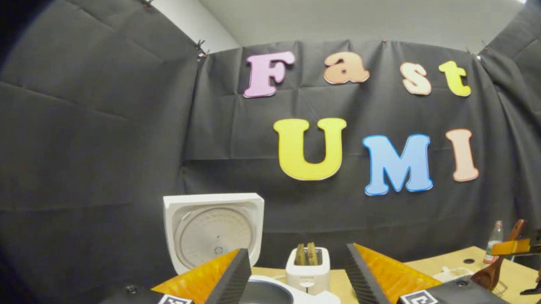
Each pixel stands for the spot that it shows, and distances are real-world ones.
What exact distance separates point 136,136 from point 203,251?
69.9 cm

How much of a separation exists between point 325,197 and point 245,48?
120.1 cm

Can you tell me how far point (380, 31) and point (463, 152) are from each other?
2.34 metres

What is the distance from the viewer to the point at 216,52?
1343 mm

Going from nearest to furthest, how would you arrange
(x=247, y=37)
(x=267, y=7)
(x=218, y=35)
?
1. (x=267, y=7)
2. (x=218, y=35)
3. (x=247, y=37)

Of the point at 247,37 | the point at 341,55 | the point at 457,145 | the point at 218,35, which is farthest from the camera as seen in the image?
the point at 247,37

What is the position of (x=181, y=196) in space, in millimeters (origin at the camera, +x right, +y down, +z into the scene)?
(-199, 109, 429)

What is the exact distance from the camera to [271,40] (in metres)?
2.82

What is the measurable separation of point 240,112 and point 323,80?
1.660ft

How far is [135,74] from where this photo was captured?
2.670 feet

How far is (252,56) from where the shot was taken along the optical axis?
4.117 ft

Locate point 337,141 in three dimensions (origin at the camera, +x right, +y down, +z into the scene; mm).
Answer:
(320, -58, 972)

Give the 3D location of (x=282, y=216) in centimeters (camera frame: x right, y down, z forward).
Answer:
(5.4, 34.9, 96.4)

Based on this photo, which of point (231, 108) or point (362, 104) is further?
point (231, 108)

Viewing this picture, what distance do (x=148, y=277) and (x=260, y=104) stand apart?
3.890ft

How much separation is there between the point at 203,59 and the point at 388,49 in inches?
49.26

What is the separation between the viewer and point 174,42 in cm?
106.9

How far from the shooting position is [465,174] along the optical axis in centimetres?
69.0

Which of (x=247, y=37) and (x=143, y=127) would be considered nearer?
(x=143, y=127)

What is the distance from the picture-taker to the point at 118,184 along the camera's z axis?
0.71 metres

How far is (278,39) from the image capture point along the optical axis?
2778 millimetres

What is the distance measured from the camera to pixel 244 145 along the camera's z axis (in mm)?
1093
